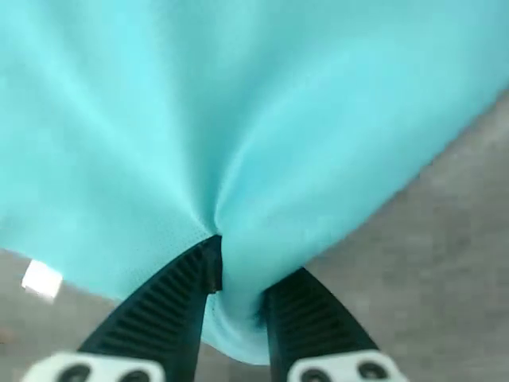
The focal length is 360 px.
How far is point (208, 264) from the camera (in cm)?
11.6
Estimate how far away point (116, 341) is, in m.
0.081
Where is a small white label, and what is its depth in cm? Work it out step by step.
Location: (42, 279)
Edges: (25, 271), (59, 291)
Apparent size = √((59 − 25)² + (291 − 271)²) = 39 px
Real size ≈ 1.8 cm
Depth = focal length × real size ÷ apparent size = 360 × 1.8 ÷ 39 = 16.6 cm
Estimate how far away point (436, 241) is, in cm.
12.9
